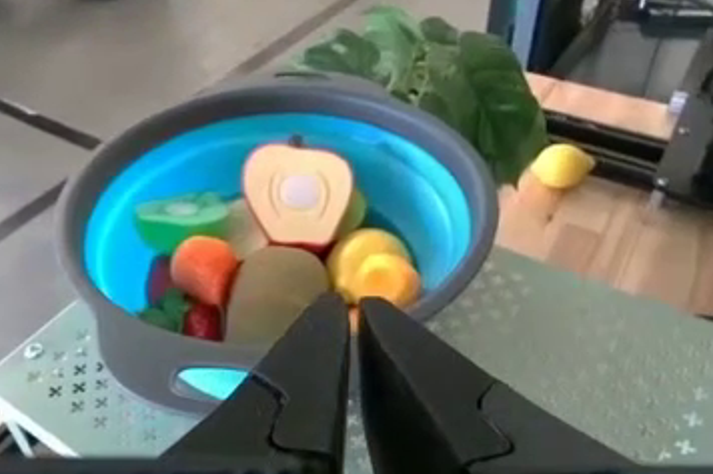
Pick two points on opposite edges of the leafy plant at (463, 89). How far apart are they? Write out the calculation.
Actual size ~ 14.7 cm
Edges: (363, 32), (545, 137)
Size in pixels = sqrt((545 - 363)**2 + (137 - 32)**2) = 210 px
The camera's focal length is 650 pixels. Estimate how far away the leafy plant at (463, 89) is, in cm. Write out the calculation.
Distance = focal length * actual size / size in pixels = 650 * 14.7 / 210 = 45.5 cm
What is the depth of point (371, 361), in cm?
9.1
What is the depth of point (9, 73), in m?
2.87
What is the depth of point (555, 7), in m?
1.86
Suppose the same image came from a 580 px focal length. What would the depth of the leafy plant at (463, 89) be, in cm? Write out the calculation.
Distance = focal length * actual size / size in pixels = 580 * 14.7 / 210 = 40.6 cm
